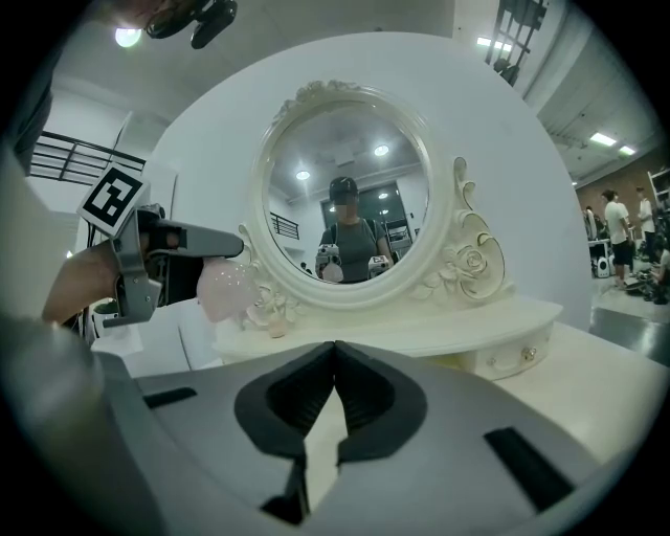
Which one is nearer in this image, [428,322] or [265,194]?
[428,322]

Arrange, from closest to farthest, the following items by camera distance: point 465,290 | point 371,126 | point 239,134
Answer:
point 465,290
point 371,126
point 239,134

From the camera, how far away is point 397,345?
0.713 ft

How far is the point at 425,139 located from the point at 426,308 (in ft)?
1.266

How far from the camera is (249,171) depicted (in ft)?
1.474

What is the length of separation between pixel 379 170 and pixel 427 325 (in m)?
0.370

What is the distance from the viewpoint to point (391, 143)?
0.339 meters

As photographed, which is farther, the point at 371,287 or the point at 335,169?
the point at 335,169

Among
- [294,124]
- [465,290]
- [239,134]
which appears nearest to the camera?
[465,290]

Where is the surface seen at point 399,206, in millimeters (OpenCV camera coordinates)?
(153, -138, 336)

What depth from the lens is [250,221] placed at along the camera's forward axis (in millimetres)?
419

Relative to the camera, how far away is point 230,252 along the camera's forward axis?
163 millimetres

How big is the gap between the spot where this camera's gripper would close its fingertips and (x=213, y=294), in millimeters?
129

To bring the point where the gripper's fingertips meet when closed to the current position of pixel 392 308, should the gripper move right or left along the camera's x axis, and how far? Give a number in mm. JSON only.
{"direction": "right", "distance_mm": 129}

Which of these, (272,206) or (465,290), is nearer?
(465,290)

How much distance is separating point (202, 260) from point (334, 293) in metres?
0.251

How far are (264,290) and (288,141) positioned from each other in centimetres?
46.8

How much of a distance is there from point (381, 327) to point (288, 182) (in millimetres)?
455

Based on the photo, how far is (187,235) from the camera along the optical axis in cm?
12.5

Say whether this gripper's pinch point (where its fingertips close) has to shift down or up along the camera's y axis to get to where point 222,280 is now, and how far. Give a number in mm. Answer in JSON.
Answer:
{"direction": "up", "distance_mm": 39}

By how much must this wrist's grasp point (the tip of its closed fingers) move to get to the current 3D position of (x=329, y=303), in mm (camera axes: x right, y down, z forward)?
(-2, 28, 237)

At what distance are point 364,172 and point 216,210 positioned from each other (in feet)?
1.851

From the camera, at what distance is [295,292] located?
368 mm

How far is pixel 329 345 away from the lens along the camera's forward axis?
97 millimetres

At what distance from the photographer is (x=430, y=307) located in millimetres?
284

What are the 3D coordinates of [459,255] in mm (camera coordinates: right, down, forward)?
(247, -21, 261)

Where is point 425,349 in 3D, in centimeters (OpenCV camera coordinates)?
(12.9, 11.6, 18.8)
